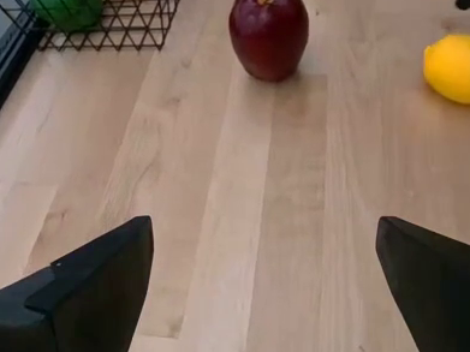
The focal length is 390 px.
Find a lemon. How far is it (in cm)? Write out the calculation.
Position in the image: (466, 73)
Edges: (467, 35), (467, 103)
Span in pixels = 103 - 35 = 68 px
Actual span ≈ 5.4 cm
Depth = focal length × actual span / span in pixels = 390 × 5.4 / 68 = 31.0 cm
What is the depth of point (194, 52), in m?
0.419
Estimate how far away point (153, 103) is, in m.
0.388
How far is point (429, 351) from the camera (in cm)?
8.9
